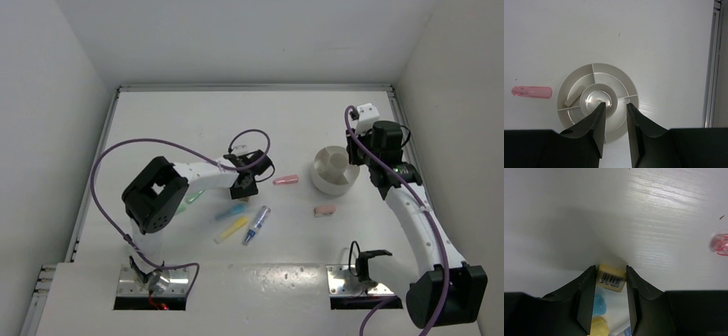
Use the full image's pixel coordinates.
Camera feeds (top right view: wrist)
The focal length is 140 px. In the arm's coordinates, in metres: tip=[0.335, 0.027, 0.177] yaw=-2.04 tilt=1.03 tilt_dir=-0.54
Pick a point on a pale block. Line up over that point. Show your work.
Pale block: at (573, 97)
Spot straight below the gripper: (610, 107)
Offset right in the picture: about -0.067 m
Offset up in the picture: about 0.018 m
Picture right, in the arm's axes = (cos(yaw), sin(yaw)) = (cos(-2.04), sin(-2.04)) = (-0.452, -0.892)
Picture up, in the arm's axes = (-sin(yaw), cos(yaw)) = (0.892, -0.452)
Move = offset right * picture right + offset up * picture up = -0.067 * (-0.452, -0.892) + 0.018 * (0.892, -0.452) = (0.046, 0.052) m
Goal = tip + move = (0.335, 0.027) + (0.046, 0.052) = (0.381, 0.079) m
Length of the move = sqrt(0.046^2 + 0.052^2) = 0.069 m
Lined up before the move (within 0.02 m)? 0.069 >= 0.02, so no
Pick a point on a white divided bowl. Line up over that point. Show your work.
White divided bowl: at (619, 71)
Spot straight below the gripper: (610, 107)
Offset right in the picture: about 0.019 m
Offset up in the picture: about 0.068 m
Picture right, in the arm's axes = (cos(yaw), sin(yaw)) = (cos(-2.04), sin(-2.04)) = (-0.452, -0.892)
Picture up, in the arm's axes = (-sin(yaw), cos(yaw)) = (0.892, -0.452)
Move = offset right * picture right + offset up * picture up = 0.019 * (-0.452, -0.892) + 0.068 * (0.892, -0.452) = (0.052, -0.048) m
Goal = tip + move = (0.335, 0.027) + (0.052, -0.048) = (0.387, -0.021) m
Length of the move = sqrt(0.052^2 + (-0.048)^2) = 0.071 m
Lined up before the move (within 0.02 m)? 0.071 >= 0.02, so no
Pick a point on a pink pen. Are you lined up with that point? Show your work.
Pink pen: at (531, 92)
Spot straight below the gripper: (610, 107)
Offset right in the picture: about -0.174 m
Offset up in the picture: about 0.035 m
Picture right, in the arm's axes = (cos(yaw), sin(yaw)) = (cos(-2.04), sin(-2.04)) = (-0.452, -0.892)
Picture up, in the arm's axes = (-sin(yaw), cos(yaw)) = (0.892, -0.452)
Move = offset right * picture right + offset up * picture up = -0.174 * (-0.452, -0.892) + 0.035 * (0.892, -0.452) = (0.110, 0.139) m
Goal = tip + move = (0.335, 0.027) + (0.110, 0.139) = (0.445, 0.166) m
Length of the move = sqrt(0.110^2 + 0.139^2) = 0.177 m
Lined up (within 0.02 m)? 0.177 >= 0.02, so no
